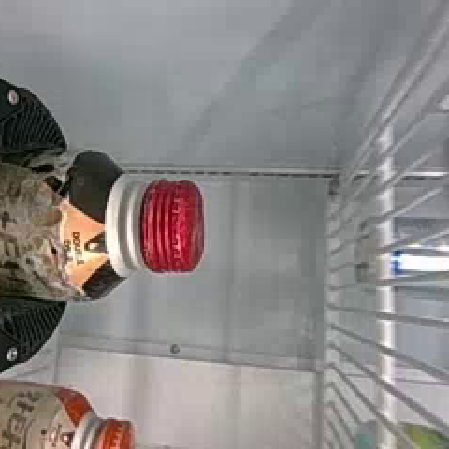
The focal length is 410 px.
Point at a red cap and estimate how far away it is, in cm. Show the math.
Position in the image: (173, 225)
Endpoints: (172, 182), (172, 272)
Span in pixels = 272 - 182 = 90 px
Actual span ≈ 3.1 cm
Distance from the camera = focal length × actual span / span in pixels = 410 × 3.1 / 90 = 14.1 cm
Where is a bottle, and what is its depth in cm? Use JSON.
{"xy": [32, 225], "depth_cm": 13.6}
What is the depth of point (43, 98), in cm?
28.2
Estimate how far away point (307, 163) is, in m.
0.38
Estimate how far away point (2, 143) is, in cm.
13.8
